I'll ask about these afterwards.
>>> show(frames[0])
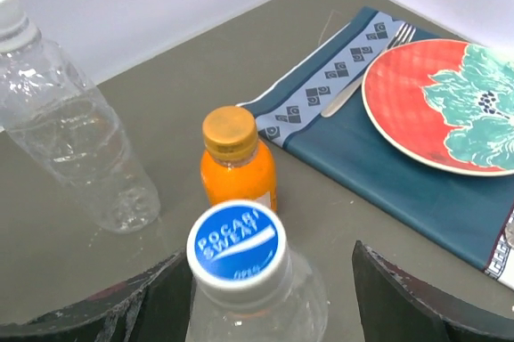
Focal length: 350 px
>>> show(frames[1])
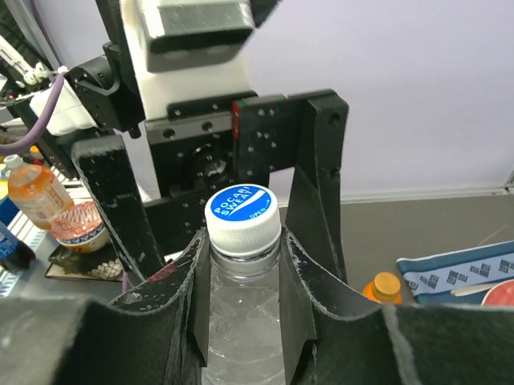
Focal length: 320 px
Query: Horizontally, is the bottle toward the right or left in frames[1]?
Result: left
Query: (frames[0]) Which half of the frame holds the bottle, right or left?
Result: left
